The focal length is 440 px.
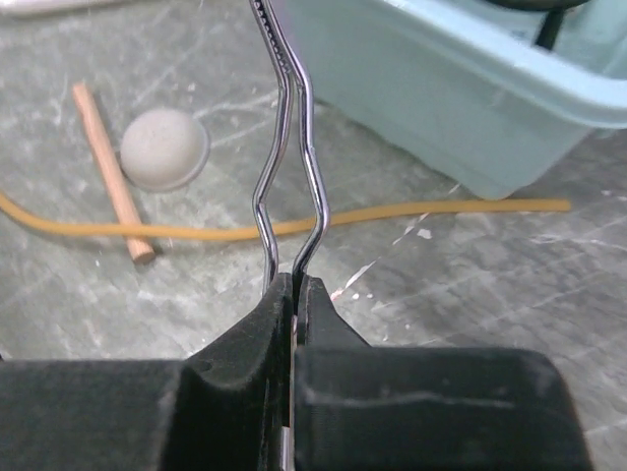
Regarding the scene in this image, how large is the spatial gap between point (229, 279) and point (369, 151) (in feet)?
0.42

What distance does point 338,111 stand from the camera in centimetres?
31.4

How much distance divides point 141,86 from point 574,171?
31.8 cm

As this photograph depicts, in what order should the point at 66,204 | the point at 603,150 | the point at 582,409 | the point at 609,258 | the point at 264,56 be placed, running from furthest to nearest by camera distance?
the point at 264,56
the point at 66,204
the point at 603,150
the point at 609,258
the point at 582,409

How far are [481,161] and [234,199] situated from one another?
16.0cm

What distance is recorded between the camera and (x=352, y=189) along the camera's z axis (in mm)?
298

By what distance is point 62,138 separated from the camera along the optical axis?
0.33 meters

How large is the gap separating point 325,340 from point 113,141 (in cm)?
29.5

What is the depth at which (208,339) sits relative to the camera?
274mm

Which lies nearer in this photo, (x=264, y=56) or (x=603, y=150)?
(x=603, y=150)

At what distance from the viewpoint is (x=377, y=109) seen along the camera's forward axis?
262mm

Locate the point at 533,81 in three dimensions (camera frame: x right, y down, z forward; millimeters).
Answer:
(75, -53, 149)

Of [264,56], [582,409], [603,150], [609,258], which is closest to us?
[582,409]

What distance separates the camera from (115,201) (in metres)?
0.30

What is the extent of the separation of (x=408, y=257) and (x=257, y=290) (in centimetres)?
9.8

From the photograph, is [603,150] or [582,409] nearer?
[582,409]

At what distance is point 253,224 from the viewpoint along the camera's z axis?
0.30m

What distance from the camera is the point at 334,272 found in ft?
0.92

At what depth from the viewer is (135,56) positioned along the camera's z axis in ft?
1.15

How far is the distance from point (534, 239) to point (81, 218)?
303mm

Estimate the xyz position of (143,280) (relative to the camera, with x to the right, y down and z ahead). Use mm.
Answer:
(-111, 29, 290)

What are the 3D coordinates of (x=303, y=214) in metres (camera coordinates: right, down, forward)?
(-0.007, -0.014, 0.295)

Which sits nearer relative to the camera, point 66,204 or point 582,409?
point 582,409
